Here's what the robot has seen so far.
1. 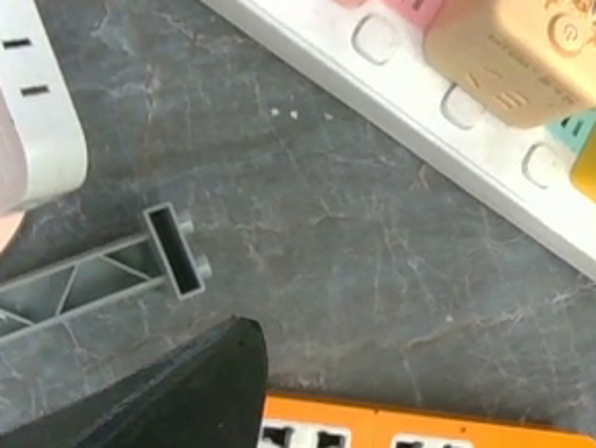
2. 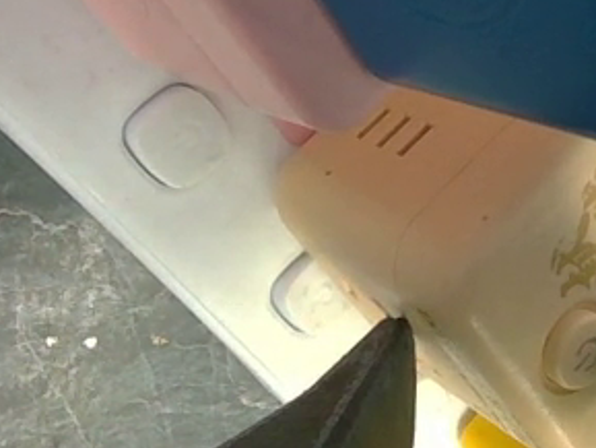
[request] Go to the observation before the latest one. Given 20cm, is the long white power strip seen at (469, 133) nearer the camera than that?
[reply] No
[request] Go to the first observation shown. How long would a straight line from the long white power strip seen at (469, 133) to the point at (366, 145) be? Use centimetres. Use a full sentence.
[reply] The actual distance between the long white power strip seen at (469, 133) and the point at (366, 145) is close to 4.4cm.
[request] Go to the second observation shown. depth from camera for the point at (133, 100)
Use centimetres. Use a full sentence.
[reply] Along the camera's viewing axis, the point at (133, 100) is 15.3cm out.
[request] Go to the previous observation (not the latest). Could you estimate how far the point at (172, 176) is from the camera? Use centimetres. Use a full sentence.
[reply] The camera's distance to the point at (172, 176) comes out to 34.5cm.
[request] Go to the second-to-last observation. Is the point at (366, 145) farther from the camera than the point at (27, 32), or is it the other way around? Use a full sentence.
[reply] Depth comparison of the point at (366, 145) and the point at (27, 32): the farther is the point at (366, 145).
